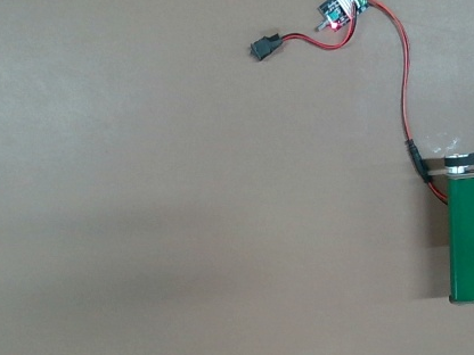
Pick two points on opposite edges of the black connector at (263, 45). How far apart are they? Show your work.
Actual size: about 3.8 cm
Opposite edges: (253, 54), (279, 35)
Size in pixels = sqrt((279 - 253)^2 + (54 - 35)^2) = 32 px
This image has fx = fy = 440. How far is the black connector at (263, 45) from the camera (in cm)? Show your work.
Depth = focal length * actual size / size in pixels = 440 * 3.8 / 32 = 52.2 cm
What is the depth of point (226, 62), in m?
0.541
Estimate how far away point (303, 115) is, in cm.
55.2
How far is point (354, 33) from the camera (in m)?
0.531
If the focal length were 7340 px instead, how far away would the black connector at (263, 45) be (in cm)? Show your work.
Depth = focal length * actual size / size in pixels = 7340 * 3.8 / 32 = 871.6 cm
